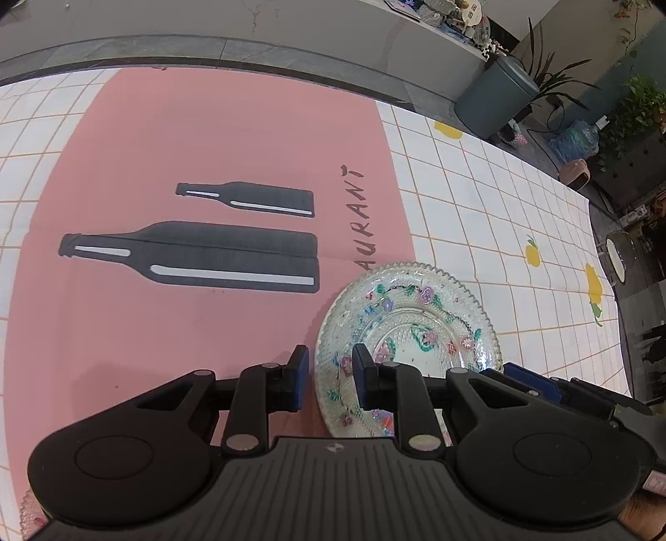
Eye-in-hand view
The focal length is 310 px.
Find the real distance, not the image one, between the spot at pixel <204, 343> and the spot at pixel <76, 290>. 3.5 in
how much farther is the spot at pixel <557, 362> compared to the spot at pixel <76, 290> 5.5 in
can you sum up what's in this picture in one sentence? a black two-jawed gripper is over a table covered with a pink and white grid cloth printed with dark bottles, with a clear floral-patterned plate on it and some plants in the background.
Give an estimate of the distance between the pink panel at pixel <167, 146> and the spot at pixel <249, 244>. 4.2 in
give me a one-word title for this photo tabletop
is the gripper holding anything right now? no, its jaws look empty
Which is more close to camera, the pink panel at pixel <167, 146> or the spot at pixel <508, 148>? the pink panel at pixel <167, 146>
